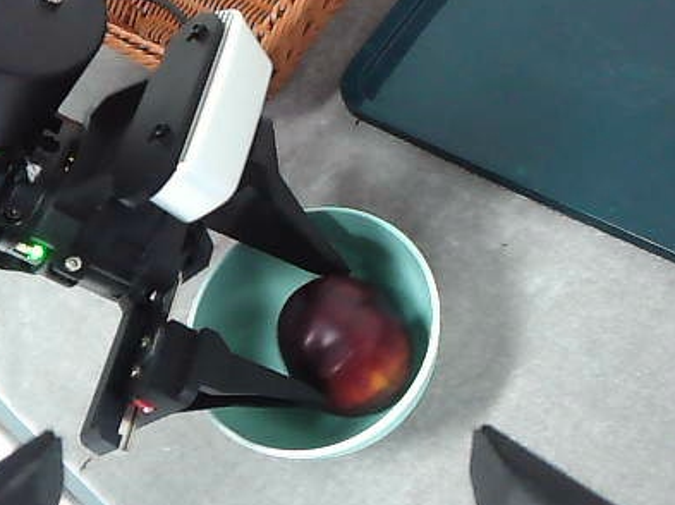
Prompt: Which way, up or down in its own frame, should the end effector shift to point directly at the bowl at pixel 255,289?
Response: Move the gripper down.

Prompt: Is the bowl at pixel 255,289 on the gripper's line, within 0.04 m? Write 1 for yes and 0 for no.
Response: 0

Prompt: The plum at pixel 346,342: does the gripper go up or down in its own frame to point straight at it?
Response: It's down.

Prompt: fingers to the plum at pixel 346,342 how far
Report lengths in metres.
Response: My estimate: 0.205 m.

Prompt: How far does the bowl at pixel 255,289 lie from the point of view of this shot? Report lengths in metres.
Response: Roughly 0.391 m.

